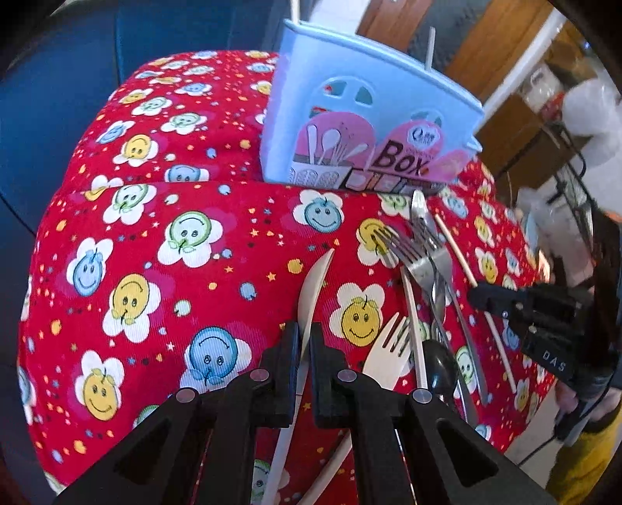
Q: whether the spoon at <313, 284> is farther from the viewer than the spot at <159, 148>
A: no
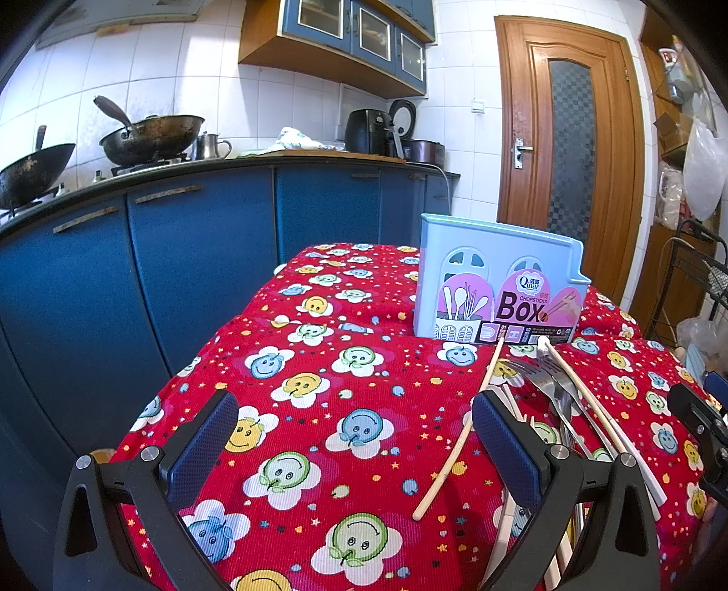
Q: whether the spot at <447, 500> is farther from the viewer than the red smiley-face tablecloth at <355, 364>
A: no
